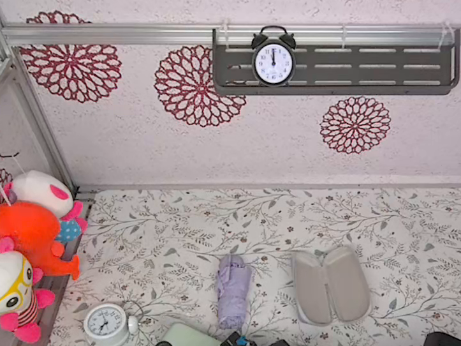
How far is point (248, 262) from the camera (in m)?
1.101
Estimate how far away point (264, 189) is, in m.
1.246
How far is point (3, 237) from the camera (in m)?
0.851
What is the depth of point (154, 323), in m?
0.992
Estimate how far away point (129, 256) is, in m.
1.103
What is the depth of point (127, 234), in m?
1.150
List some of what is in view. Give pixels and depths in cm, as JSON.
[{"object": "orange plush toy", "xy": [18, 225], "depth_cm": 91.2}, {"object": "white alarm clock", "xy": [106, 326], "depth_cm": 94.5}, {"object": "white plush with glasses", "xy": [2, 285], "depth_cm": 81.9}, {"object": "white pink plush top", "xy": [53, 192], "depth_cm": 96.0}]
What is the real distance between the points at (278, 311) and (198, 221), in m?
0.321
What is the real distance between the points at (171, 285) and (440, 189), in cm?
72.9
